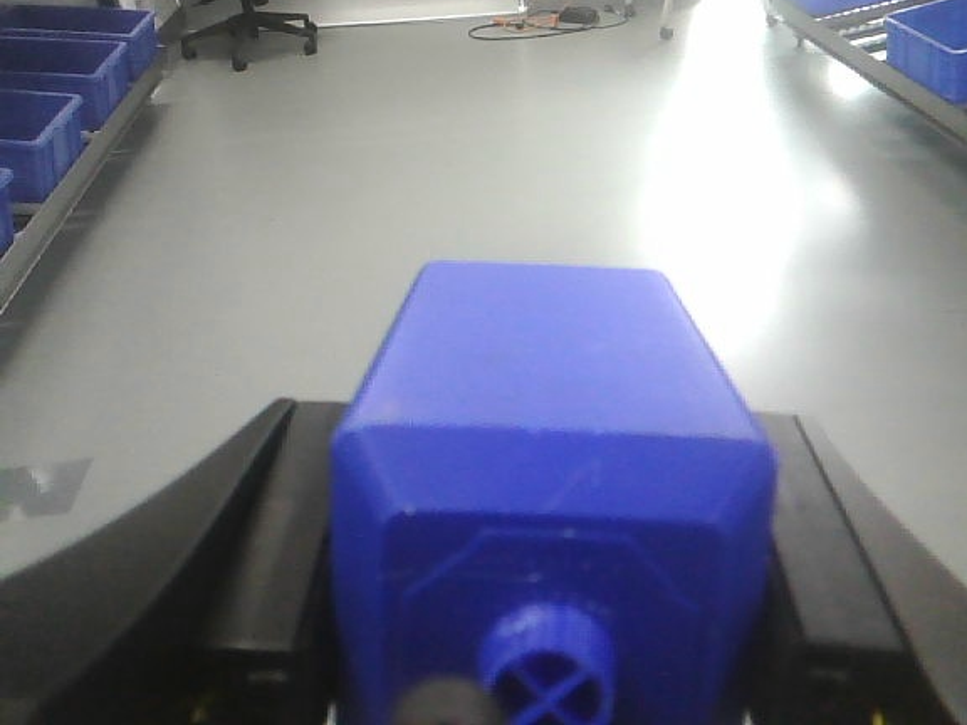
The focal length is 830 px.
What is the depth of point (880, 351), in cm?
171.1
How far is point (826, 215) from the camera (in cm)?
222.2
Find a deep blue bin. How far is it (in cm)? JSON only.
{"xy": [554, 469], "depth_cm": 7.7}
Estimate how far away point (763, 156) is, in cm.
257.2
